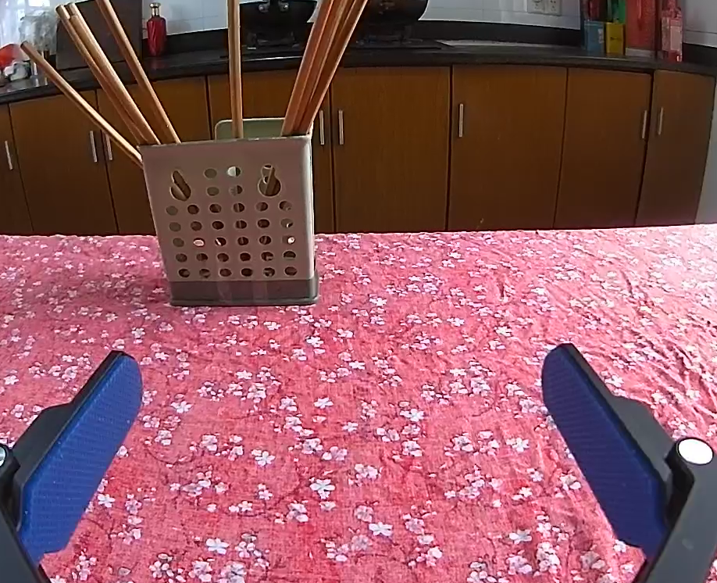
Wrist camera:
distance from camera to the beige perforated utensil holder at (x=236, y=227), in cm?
Looks like 36.7 cm.

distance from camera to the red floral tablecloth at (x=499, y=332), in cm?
Somewhere near 37.0 cm.

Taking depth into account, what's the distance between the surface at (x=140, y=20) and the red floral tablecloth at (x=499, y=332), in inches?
Best guess: 77.9 in.

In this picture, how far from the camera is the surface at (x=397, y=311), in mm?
Somewhere near 400 mm.

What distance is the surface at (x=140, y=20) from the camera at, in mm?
It's 1628 mm away.

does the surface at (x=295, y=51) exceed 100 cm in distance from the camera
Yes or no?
yes

